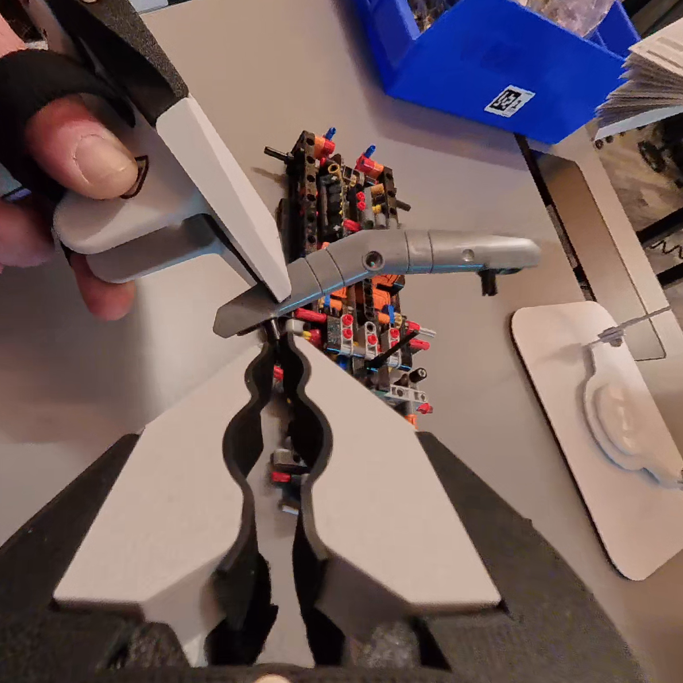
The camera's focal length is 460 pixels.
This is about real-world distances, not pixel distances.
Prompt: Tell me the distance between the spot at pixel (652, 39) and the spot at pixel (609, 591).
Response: Around 38.3 cm.

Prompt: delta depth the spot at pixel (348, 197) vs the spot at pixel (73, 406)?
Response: 12.8 cm, approximately.

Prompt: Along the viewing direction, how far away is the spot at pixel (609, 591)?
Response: It's 34.4 cm away.

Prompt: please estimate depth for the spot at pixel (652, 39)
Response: Maybe 37.1 cm.

